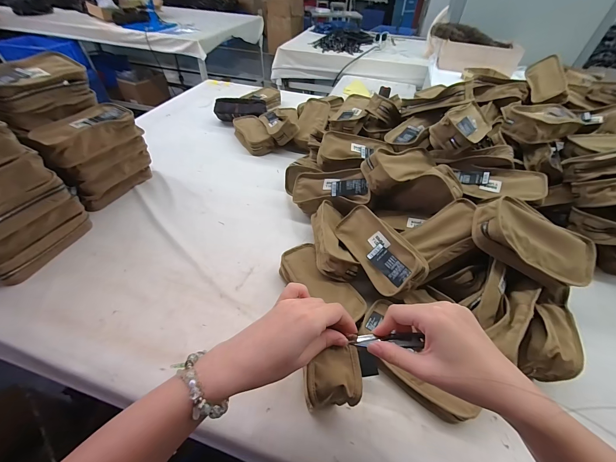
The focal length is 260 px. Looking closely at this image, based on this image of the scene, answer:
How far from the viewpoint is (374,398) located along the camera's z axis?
0.391m

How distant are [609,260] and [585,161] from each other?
0.739 feet

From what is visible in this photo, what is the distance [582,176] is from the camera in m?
0.554

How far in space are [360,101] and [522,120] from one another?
0.433 m

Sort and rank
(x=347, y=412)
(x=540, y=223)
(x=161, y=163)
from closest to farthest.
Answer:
(x=347, y=412)
(x=540, y=223)
(x=161, y=163)

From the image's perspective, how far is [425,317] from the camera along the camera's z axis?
0.764ft

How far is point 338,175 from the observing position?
1.955ft

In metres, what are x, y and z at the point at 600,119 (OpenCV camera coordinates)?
(0.803, -0.306, 0.718)

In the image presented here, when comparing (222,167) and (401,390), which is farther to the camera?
(222,167)

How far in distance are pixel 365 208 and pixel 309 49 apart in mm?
1773

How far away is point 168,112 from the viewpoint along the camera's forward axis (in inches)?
40.46

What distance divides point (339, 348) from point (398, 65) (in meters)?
1.915

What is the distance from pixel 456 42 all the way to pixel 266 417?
1.650 m

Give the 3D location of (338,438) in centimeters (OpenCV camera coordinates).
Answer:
(4.2, 28.5, 35.9)

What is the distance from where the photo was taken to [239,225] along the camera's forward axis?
632 mm

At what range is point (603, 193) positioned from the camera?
50.2 centimetres

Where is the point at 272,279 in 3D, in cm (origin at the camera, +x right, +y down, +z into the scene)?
(-7.2, 9.9, 53.7)

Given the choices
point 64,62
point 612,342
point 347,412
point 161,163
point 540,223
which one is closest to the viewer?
point 347,412

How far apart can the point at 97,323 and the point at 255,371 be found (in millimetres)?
404

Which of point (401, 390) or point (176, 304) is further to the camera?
point (176, 304)

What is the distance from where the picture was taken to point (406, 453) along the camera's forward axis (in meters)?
0.352

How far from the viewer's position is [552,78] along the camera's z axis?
32.76 inches

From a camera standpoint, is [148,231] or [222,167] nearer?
[148,231]
